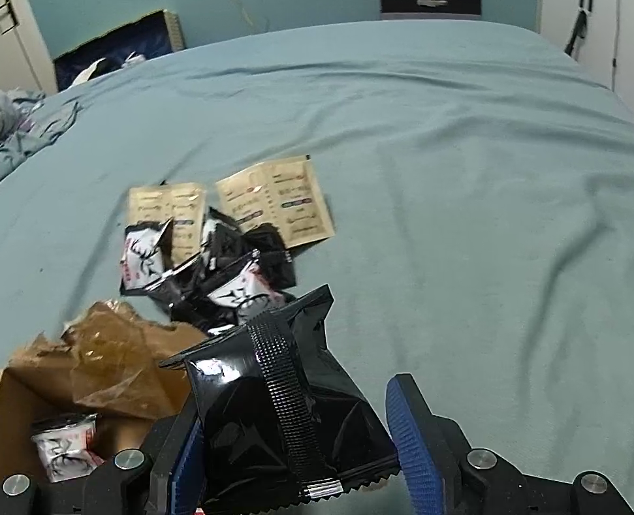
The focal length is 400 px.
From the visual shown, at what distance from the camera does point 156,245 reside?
32.8 centimetres

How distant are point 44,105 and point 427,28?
96.6 centimetres

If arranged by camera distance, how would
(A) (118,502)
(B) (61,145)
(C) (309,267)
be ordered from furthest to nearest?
(B) (61,145), (C) (309,267), (A) (118,502)

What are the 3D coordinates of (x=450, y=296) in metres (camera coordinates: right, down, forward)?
(0.099, 0.028, 0.285)

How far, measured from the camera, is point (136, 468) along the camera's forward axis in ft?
0.223

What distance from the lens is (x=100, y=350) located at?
18.9 cm

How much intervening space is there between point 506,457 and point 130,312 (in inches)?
8.98

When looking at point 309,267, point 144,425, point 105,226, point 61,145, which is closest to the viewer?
point 144,425

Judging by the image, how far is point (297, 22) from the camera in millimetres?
1526

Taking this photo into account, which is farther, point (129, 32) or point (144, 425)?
point (129, 32)

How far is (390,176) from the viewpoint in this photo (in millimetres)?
388

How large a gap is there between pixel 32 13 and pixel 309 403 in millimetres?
2316

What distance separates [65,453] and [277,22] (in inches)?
68.94

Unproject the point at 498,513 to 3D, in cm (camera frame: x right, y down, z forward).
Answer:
(3.3, 4.5, 5.6)

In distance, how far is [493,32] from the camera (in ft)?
2.267

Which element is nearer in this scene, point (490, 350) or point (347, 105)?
point (490, 350)

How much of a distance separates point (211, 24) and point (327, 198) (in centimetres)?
158.4

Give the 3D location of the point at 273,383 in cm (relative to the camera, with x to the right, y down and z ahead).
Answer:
(-1.2, 3.4, 10.6)

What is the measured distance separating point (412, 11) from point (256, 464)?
1.687 meters

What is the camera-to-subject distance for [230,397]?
0.336ft

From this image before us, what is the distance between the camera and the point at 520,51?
0.609 m

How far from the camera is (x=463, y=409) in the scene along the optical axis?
0.739 feet

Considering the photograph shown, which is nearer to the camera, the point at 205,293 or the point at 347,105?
the point at 205,293
